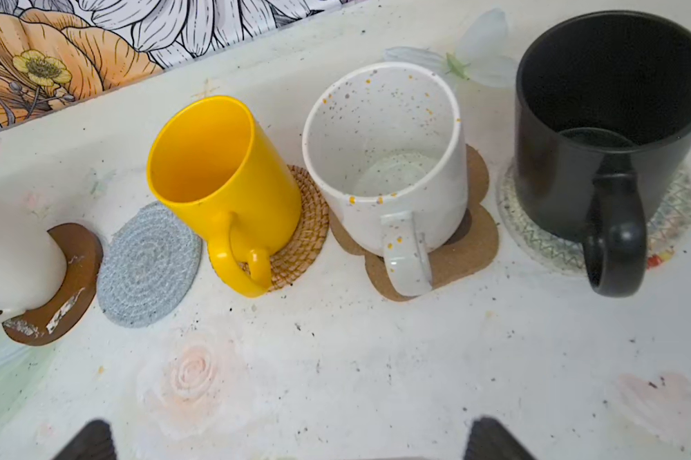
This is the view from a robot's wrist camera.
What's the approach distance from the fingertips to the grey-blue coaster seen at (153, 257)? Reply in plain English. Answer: The forward distance from the fingertips along the gripper's pointing direction to the grey-blue coaster seen at (153, 257) is 27.4 cm.
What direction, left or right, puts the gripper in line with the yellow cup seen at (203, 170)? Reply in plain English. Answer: The yellow cup seen at (203, 170) lies to the gripper's left.
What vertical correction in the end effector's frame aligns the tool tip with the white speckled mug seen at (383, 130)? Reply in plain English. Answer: The up/down offset of the white speckled mug seen at (383, 130) from the tool axis, in gripper coordinates, is 3.2 cm down.
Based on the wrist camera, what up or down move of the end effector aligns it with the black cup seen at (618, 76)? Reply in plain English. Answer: The TCP, moving up or down in the tool frame to center on the black cup seen at (618, 76), needs to go 2.0 cm up.
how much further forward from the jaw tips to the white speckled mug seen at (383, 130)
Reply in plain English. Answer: In the pointing direction, the distance still to close between the jaws and the white speckled mug seen at (383, 130) is 24.5 cm.
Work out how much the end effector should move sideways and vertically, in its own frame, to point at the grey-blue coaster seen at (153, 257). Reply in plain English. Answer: The sideways and vertical offset from the gripper's axis to the grey-blue coaster seen at (153, 257) is 11.5 cm to the left and 15.2 cm down.
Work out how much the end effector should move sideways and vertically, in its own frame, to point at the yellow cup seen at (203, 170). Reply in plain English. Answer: In the gripper's frame, pointing the fingers straight at the yellow cup seen at (203, 170) calls for a shift of 6.1 cm to the left and 6.7 cm down.
